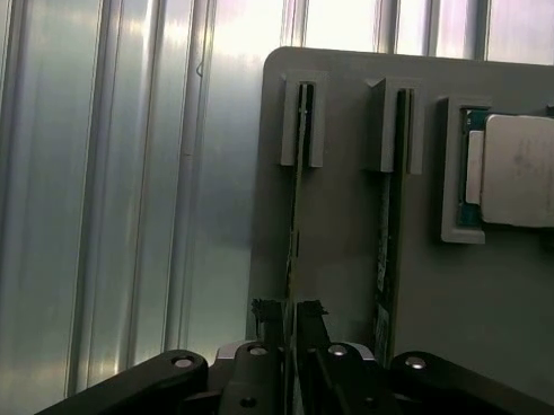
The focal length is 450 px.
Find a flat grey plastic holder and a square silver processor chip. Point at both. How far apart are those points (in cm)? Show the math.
Flat grey plastic holder: at (348, 257), depth ≈ 18.2 cm
Square silver processor chip: at (530, 169), depth ≈ 17.1 cm
Offset across the image ≈ 7.8 cm
Depth offset = 18.2 - 17.1 = 1.1 cm
Distance = √(offset across the image² + depth offset²) = √(7.8² + 1.1²) = 7.9 cm
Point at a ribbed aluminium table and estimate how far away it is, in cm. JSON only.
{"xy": [78, 155], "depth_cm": 19.0}
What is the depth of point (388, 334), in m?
0.166
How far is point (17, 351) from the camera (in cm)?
18.7
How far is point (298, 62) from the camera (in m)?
0.186
